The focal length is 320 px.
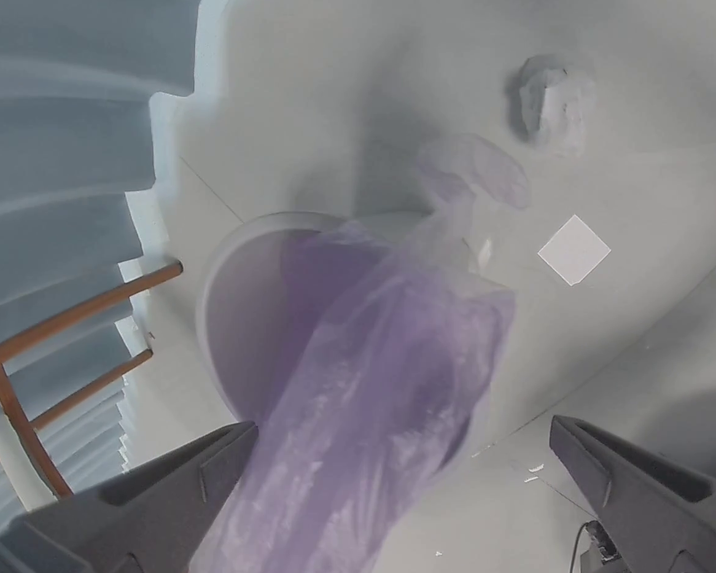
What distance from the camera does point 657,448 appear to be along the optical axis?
0.327m

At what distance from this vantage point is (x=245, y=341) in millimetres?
271

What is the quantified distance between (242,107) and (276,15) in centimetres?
14.2

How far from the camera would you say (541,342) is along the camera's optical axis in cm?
36.7

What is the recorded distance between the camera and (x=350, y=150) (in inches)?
15.36

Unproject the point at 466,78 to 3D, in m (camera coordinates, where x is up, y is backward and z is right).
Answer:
(0.237, -0.305, 0.117)

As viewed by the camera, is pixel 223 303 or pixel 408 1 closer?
pixel 223 303

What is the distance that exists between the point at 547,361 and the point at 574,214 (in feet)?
0.648

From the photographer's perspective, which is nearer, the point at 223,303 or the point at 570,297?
the point at 223,303

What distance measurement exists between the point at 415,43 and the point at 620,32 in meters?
0.240

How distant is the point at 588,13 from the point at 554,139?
178 mm

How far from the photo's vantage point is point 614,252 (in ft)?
0.963

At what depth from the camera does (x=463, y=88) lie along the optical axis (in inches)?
12.21

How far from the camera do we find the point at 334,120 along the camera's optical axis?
0.385 m

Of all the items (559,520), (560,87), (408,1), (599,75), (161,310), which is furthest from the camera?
(161,310)

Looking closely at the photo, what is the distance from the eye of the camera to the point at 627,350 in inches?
12.48

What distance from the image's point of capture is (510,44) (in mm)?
270

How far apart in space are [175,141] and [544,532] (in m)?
1.019

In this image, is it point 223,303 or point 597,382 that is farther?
point 597,382

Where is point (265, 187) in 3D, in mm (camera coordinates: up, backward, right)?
(146, -463, -141)

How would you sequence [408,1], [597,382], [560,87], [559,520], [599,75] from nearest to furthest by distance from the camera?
[560,87], [599,75], [408,1], [597,382], [559,520]

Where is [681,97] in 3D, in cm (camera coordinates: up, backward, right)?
(20.9, -20.2, 34.8)

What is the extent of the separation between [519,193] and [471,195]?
56 mm
